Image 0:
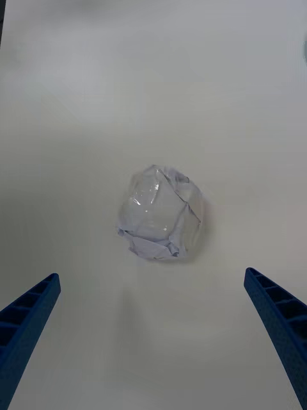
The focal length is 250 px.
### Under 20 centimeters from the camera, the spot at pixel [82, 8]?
No.

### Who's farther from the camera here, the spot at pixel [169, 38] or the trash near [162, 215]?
spot at pixel [169, 38]

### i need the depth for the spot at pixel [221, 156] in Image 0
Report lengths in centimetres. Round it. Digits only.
27

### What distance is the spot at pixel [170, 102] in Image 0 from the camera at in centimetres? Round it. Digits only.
30

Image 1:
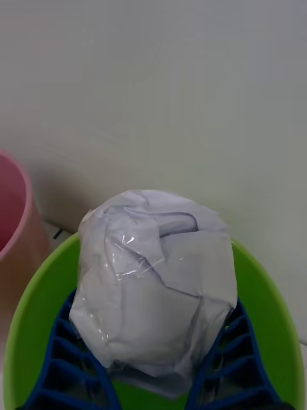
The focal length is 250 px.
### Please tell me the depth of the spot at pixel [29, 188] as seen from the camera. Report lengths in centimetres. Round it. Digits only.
21

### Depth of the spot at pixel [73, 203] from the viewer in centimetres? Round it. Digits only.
37

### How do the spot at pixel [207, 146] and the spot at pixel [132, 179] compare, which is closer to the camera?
spot at pixel [207, 146]

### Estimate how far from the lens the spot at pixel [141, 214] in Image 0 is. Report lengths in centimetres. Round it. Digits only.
19

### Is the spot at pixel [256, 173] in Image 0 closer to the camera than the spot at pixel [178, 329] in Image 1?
No.

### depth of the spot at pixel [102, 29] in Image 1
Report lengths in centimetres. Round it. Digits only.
20

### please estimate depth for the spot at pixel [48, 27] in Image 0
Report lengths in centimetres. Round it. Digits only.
35

